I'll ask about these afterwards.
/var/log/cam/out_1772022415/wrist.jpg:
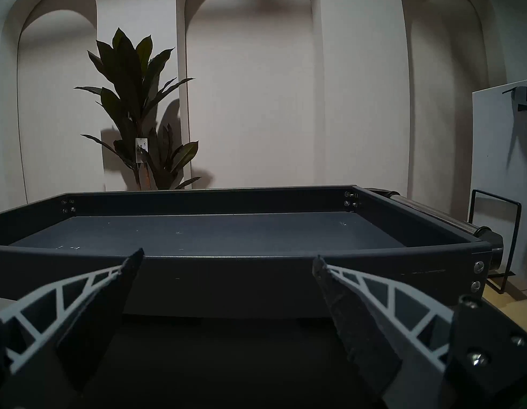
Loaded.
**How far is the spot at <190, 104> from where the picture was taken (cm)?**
Estimated at 155 cm.

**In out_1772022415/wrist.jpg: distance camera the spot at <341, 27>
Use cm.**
Close to 133 cm.

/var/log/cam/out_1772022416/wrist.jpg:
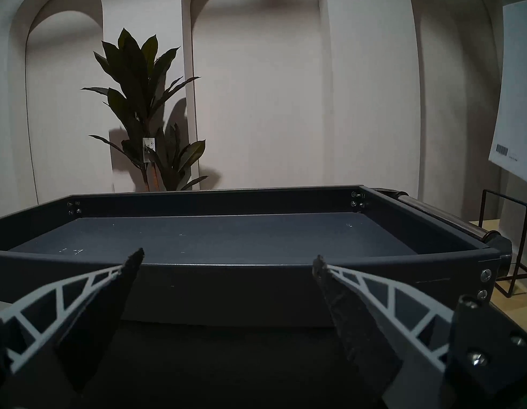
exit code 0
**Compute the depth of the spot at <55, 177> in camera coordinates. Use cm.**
Its depth is about 162 cm.

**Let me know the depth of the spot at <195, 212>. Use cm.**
Depth: 56 cm.

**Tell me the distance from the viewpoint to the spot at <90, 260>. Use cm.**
21 cm from the camera.

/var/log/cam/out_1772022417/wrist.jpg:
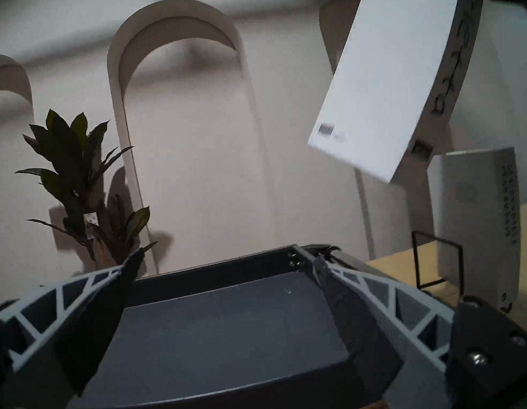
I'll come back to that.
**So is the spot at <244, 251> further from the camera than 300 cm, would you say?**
no

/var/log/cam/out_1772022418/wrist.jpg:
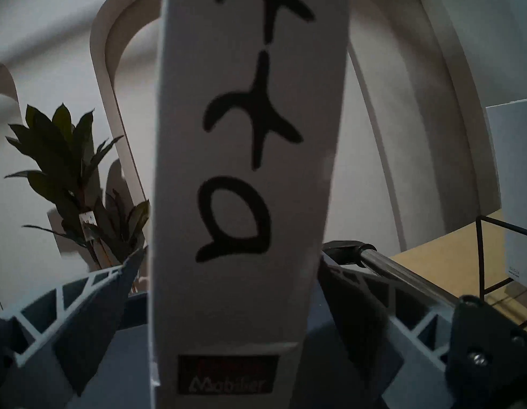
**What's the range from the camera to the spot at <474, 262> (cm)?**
It's about 44 cm away.

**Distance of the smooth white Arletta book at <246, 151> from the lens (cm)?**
Its depth is about 5 cm.

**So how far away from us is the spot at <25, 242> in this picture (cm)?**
I'd say 134 cm.

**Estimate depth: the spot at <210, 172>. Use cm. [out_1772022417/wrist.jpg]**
The camera is 160 cm from the spot at <210, 172>.

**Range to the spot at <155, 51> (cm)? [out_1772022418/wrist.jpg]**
That's 135 cm.

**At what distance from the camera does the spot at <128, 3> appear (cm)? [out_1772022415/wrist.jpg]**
About 123 cm.

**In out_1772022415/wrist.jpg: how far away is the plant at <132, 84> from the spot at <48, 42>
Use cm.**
It comes to 108 cm.

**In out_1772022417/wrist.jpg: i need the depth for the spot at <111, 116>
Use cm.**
Around 130 cm.

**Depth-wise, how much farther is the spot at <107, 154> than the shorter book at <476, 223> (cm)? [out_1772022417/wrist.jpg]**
By about 85 cm.

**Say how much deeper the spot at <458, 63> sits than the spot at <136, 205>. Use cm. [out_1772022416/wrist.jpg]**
Roughly 96 cm farther from the camera.

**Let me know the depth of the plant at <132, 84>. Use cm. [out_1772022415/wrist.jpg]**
It's roughly 107 cm from the lens.

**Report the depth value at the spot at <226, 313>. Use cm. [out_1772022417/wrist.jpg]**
It's about 43 cm away.

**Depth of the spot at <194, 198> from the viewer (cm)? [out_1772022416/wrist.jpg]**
Its depth is about 55 cm.

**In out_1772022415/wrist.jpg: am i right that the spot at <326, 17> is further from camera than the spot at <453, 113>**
no

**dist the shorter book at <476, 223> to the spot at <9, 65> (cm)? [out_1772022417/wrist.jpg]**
approx 241 cm

